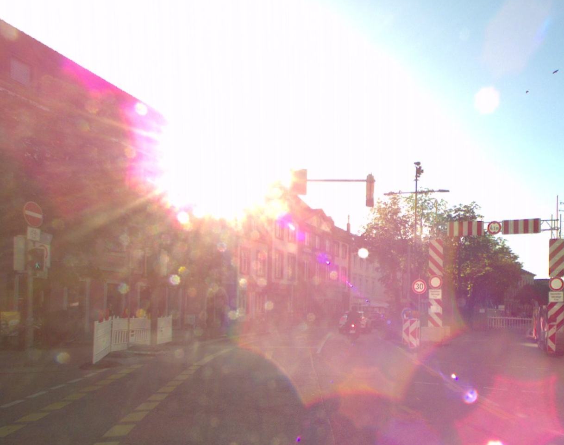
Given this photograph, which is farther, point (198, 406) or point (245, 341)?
point (245, 341)

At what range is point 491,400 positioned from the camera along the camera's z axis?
642 cm

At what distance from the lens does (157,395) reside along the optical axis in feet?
25.3

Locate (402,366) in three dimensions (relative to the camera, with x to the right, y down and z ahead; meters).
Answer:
(3.07, 3.59, 10.80)

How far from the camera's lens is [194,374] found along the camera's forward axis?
32.5ft

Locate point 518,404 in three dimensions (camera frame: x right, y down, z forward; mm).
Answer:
(3644, 2729, 6058)

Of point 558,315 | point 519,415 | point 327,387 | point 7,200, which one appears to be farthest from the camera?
point 558,315

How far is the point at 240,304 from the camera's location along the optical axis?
128 ft

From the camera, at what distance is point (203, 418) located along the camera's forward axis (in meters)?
5.87

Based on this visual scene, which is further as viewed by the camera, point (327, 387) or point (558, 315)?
point (558, 315)

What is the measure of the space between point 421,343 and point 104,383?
11.9 m

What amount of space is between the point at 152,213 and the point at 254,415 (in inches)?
401

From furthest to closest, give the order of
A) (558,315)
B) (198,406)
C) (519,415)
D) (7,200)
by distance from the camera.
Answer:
1. (558,315)
2. (7,200)
3. (198,406)
4. (519,415)

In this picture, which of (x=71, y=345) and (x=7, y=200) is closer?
(x=7, y=200)

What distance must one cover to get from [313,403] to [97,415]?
2952mm

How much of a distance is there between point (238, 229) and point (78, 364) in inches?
1105

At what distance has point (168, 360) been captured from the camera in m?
12.2

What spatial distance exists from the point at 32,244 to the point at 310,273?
37.1m

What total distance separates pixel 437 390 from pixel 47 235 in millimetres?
10913

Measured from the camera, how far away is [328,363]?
11471mm

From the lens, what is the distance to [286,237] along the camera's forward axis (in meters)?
46.5

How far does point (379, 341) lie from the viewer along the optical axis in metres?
19.3

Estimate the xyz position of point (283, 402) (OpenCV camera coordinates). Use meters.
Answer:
(0.01, 2.73, 6.73)
